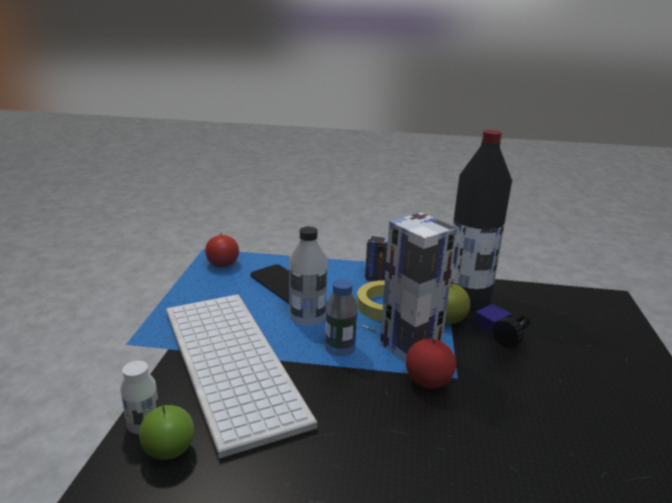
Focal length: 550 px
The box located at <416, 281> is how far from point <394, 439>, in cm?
21.7
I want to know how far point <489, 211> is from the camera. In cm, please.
92.2
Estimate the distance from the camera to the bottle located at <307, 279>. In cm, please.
89.3
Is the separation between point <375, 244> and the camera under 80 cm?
no
